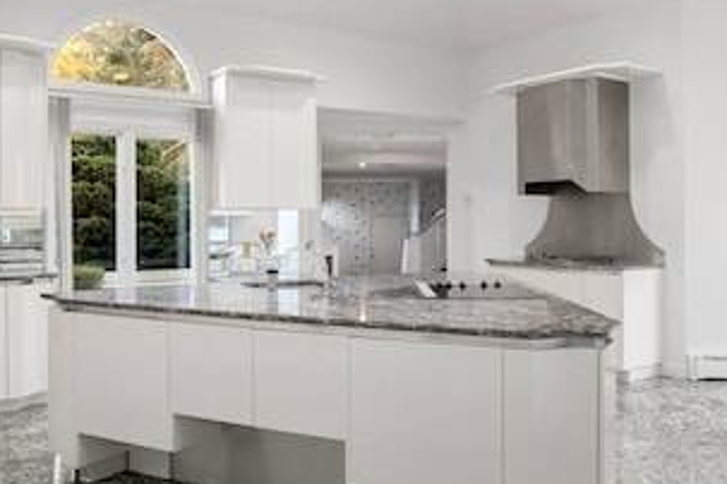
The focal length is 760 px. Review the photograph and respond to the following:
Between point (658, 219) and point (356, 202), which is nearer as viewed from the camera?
point (658, 219)

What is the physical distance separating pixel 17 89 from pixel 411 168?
7193 millimetres

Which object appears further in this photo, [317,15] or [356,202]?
[356,202]

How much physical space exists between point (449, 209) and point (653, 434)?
395 cm

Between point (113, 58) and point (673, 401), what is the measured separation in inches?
184

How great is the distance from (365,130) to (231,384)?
5046 mm

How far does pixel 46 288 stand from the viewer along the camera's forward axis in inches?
199

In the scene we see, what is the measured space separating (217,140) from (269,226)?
910 mm

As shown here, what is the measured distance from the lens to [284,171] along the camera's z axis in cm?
617

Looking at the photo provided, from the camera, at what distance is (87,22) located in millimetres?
5695

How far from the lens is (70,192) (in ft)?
18.7

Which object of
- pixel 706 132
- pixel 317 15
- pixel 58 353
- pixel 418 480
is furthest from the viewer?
pixel 317 15

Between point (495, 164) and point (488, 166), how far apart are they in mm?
87

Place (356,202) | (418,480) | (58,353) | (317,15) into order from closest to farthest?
(418,480) < (58,353) < (317,15) < (356,202)

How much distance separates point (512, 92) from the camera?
6359 mm

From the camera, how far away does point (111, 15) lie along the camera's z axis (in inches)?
229

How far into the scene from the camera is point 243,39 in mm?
6376

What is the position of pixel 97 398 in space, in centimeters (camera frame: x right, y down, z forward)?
(-115, 68, 344)

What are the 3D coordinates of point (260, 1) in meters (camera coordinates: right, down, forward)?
(-0.82, -1.96, 6.19)

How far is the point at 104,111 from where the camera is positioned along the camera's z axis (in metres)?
5.79

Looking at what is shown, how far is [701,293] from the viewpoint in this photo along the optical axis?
555cm

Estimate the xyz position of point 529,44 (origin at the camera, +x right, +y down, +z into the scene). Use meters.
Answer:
(1.54, -1.84, 6.92)

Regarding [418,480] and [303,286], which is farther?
[303,286]
